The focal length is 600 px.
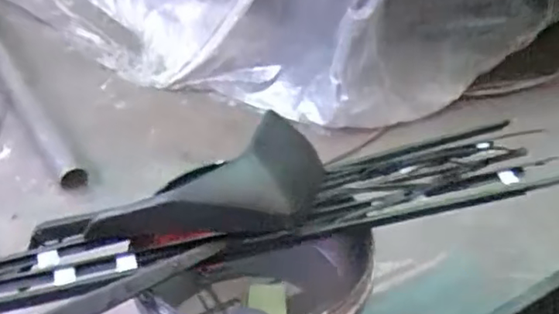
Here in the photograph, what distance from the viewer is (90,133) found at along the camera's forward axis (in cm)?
148.7

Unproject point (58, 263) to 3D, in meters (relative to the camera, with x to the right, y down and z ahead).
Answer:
(-0.244, 0.117, 0.659)

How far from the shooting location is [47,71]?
1.56 meters

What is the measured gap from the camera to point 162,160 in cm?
135.8

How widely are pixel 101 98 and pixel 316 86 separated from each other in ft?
1.78

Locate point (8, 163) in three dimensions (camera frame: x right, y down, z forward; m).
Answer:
(-0.560, 0.014, 1.238)

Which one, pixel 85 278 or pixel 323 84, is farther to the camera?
pixel 323 84

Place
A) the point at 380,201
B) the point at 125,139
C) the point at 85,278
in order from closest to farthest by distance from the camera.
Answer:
the point at 85,278 < the point at 380,201 < the point at 125,139

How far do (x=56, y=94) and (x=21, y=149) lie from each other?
316 millimetres

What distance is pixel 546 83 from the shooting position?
147.3cm

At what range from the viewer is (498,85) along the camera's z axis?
4.839 feet

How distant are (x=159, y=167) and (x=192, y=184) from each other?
691mm

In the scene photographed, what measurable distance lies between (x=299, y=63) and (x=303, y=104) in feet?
0.32

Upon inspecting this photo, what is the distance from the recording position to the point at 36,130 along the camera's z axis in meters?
1.27

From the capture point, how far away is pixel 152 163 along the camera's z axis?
53.42 inches

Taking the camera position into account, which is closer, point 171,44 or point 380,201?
point 380,201

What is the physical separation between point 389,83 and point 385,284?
55.4 centimetres

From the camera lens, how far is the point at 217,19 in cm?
143.1

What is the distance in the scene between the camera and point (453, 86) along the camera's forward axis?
58.92 inches

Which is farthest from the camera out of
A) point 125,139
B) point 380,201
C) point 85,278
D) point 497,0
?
point 125,139

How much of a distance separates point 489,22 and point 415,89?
0.24 meters

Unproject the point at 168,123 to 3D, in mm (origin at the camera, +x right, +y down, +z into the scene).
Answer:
(-261, -79, 1403)

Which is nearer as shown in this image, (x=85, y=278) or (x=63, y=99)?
(x=85, y=278)
